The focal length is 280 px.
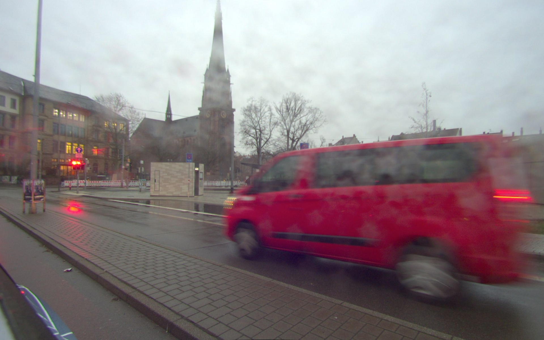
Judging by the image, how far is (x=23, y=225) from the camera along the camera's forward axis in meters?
8.15

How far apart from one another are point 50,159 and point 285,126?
5733 cm

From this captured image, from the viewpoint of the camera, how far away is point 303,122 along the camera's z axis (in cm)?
6586

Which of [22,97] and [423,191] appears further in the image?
[22,97]

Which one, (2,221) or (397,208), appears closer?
(397,208)

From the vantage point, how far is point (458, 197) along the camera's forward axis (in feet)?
10.4

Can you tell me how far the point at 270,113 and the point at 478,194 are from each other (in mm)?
65266

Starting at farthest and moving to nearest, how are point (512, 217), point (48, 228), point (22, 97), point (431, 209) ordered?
point (22, 97) → point (48, 228) → point (431, 209) → point (512, 217)

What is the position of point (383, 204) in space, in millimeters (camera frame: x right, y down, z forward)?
(1488, 439, 3631)

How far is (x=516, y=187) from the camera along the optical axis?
115 inches

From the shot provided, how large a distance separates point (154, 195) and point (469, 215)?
23.5 metres

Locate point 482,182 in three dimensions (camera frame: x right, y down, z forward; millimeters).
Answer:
(2352, 141, 3099)

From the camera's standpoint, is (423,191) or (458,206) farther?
(423,191)

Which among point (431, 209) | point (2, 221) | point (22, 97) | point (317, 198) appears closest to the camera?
point (431, 209)

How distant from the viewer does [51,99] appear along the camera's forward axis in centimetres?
7071

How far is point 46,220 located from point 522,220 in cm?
1154

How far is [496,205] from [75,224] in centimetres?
954

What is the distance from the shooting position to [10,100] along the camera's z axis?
6178 cm

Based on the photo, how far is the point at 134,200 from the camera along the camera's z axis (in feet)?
66.6

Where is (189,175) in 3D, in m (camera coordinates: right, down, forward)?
(-5.50, 0.44, 19.77)

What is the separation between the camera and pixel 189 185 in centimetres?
1978

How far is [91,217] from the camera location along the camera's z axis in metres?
10.4

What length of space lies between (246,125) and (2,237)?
205ft
